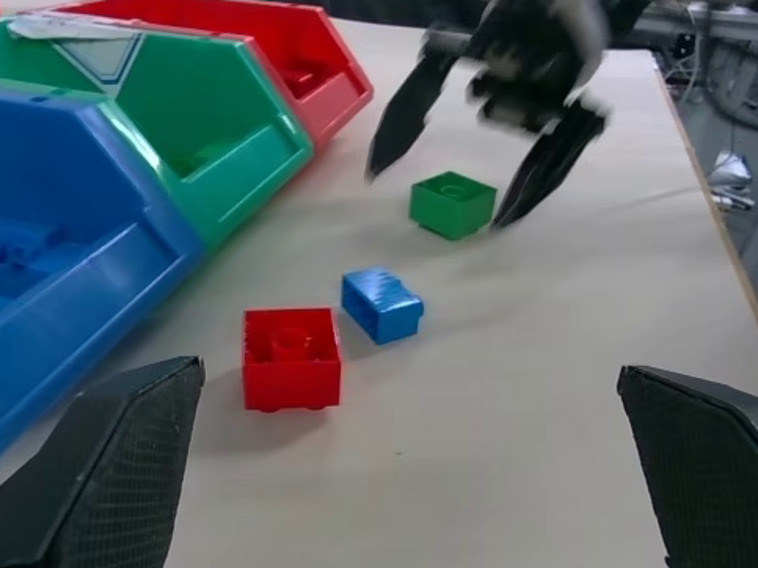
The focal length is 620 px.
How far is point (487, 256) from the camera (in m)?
0.30
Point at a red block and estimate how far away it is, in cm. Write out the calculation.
Position in the image: (291, 344)
Opposite edges: (290, 310), (293, 407)
Span in pixels = √((293 − 290)² + (407 − 310)²) = 97 px
True span ≈ 3.3 cm
Depth = focal length × true span / span in pixels = 620 × 3.3 / 97 = 21.1 cm
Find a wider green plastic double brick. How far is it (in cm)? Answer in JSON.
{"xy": [220, 174], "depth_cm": 25.3}
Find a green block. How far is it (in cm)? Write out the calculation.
Position in the image: (451, 203)
Opposite edges: (413, 191), (489, 220)
Span in pixels = √((489 − 413)² + (220 − 191)²) = 81 px
True span ≈ 4.2 cm
Depth = focal length × true span / span in pixels = 620 × 4.2 / 81 = 32.1 cm
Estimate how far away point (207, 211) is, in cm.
24.0
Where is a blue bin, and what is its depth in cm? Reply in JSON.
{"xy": [25, 237], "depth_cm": 22.6}
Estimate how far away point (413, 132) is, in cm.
32.6
